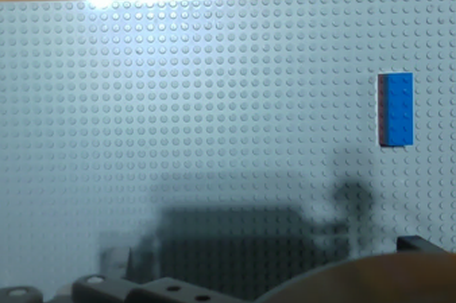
1. longest dimension the blue block at pixel (395, 82)
Measure in inches. Leave out the unit.
1.9
